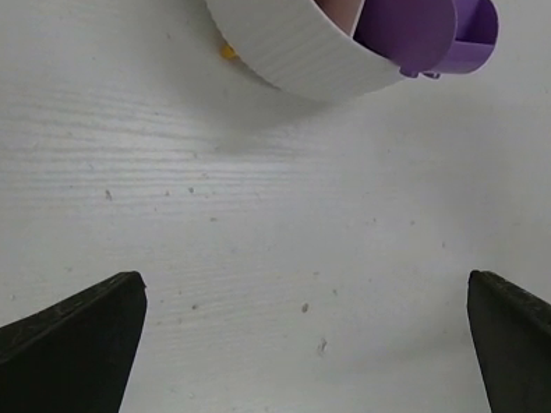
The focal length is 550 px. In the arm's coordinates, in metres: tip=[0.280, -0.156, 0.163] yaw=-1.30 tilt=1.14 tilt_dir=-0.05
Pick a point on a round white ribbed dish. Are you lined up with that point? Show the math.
Round white ribbed dish: pixel (279, 14)
Spot straight below the gripper: (138, 294)
Offset right in the picture ≈ 0.036 m
Offset up in the picture ≈ 0.127 m
Picture right, in the arm's axes = (cos(yaw), sin(yaw)) = (cos(-1.30), sin(-1.30)) = (0.267, -0.964)
Picture up, in the arm's axes = (-sin(yaw), cos(yaw)) = (0.964, 0.267)
Move = offset right * picture right + offset up * picture up = 0.036 * (0.267, -0.964) + 0.127 * (0.964, 0.267) = (0.132, -0.001) m
New position = tip + move = (0.280, -0.156) + (0.132, -0.001) = (0.412, -0.157) m
Distance to move = sqrt(0.132^2 + (-0.001)^2) = 0.132 m
Lined up (within 0.02 m)? 0.132 >= 0.02, so no
